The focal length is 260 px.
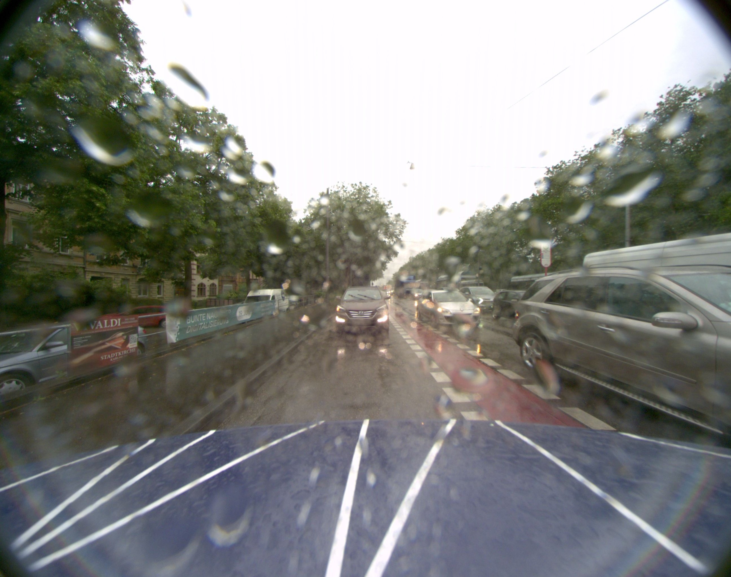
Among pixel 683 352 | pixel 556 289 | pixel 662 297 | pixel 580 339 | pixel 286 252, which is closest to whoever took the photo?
pixel 683 352

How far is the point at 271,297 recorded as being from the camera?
61.2 feet

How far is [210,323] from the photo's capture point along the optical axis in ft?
25.1

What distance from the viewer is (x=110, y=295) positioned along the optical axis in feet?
61.7

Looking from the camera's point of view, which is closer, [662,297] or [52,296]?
[662,297]

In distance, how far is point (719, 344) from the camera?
2159 millimetres

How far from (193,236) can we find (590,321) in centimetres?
1380

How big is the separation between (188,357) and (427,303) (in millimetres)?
8247

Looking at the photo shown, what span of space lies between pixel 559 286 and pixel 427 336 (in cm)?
521

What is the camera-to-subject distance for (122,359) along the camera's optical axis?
4830 mm

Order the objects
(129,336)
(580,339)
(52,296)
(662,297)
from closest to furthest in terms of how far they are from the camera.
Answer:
(662,297), (580,339), (129,336), (52,296)

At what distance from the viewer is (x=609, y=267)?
641 centimetres

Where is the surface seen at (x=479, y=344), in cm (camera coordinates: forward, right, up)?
(756, 333, -156)

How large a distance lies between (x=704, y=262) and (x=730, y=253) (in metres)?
0.34

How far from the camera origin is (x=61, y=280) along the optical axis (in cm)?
1736

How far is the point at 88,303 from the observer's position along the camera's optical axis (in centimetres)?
1803

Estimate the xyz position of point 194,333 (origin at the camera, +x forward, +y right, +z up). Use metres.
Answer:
(6.88, -4.63, -1.12)

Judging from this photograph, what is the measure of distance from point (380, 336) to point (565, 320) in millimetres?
5579

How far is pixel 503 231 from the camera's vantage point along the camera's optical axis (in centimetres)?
4847

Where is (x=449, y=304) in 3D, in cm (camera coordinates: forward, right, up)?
(944, 303, -49)

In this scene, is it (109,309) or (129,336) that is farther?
(109,309)

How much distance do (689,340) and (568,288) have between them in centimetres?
168

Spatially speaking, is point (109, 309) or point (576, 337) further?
point (109, 309)
